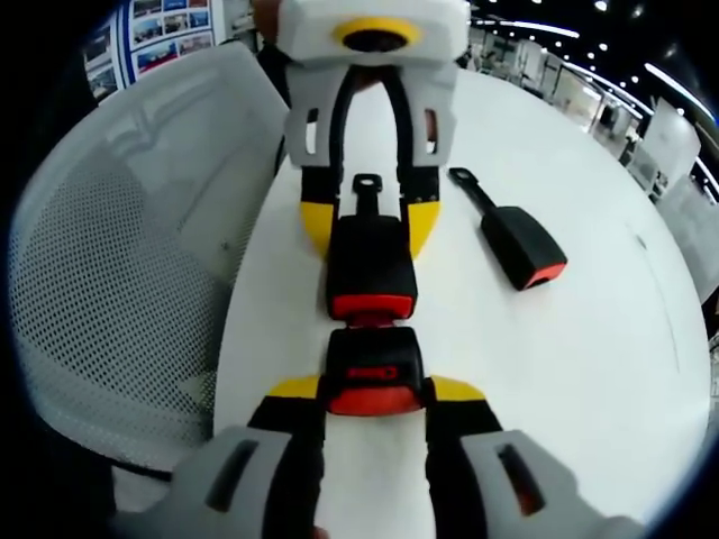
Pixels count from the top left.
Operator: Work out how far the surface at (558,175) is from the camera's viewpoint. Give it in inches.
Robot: about 10.7 in
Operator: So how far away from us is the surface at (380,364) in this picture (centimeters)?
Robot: about 10.9 cm
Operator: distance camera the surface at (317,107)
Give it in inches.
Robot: about 4.0 in
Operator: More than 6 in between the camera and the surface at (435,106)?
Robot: nope
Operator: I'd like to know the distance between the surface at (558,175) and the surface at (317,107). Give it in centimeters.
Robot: about 39.0 cm
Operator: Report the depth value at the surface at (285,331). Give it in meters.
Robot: about 0.142 m
